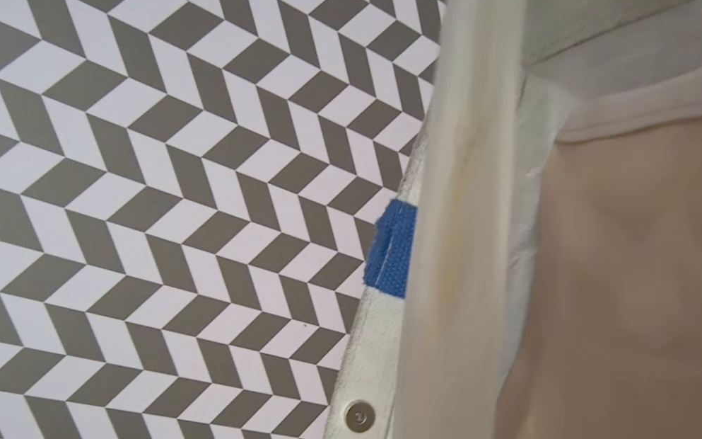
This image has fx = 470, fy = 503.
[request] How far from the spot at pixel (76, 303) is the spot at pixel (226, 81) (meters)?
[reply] 0.158 m
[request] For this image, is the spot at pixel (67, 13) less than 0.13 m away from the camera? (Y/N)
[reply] N
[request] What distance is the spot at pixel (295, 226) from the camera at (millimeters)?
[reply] 336 mm
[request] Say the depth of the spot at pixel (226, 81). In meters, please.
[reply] 0.321 m
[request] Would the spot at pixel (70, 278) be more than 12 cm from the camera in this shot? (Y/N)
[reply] Y
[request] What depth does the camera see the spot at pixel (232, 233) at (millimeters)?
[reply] 322 mm
